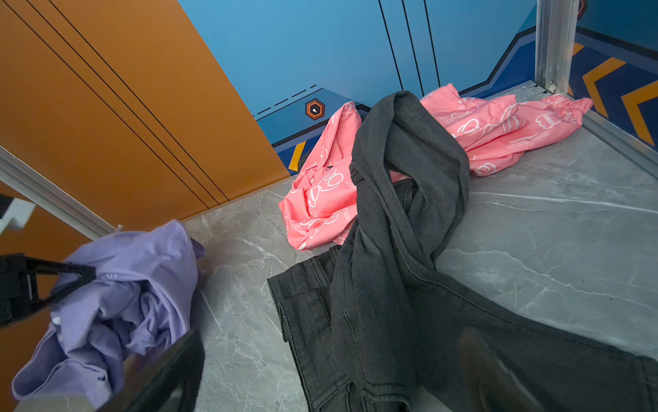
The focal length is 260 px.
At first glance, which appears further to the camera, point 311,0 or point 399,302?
point 311,0

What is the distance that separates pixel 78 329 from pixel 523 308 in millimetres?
534

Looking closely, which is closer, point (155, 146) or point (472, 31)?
point (472, 31)

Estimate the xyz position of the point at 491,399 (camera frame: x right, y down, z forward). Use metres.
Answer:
(0.048, 0.054, 0.081)

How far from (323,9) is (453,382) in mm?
538

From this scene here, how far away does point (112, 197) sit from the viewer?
0.754 meters

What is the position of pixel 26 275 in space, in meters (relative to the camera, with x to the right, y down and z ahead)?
(-0.352, 0.075, 0.315)

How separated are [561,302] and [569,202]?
12.6cm

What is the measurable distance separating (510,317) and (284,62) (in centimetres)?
52.5

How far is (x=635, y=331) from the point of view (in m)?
0.237

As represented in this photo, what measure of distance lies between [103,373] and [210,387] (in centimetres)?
13.5

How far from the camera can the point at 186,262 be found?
0.440 m

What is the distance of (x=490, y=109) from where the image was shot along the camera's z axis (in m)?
0.327

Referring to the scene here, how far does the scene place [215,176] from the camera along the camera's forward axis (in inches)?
27.75

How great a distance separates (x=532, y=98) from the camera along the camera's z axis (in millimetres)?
472

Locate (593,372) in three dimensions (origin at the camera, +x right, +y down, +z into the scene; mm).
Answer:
(218, 127, 222)

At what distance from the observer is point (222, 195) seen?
74.9cm

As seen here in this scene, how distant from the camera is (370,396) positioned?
212 millimetres

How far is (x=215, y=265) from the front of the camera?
0.560 m

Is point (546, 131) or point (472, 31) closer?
point (546, 131)

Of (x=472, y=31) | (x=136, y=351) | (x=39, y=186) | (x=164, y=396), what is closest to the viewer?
(x=164, y=396)

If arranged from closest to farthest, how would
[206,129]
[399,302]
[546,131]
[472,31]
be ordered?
[399,302], [546,131], [472,31], [206,129]

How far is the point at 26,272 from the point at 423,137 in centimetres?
49.0
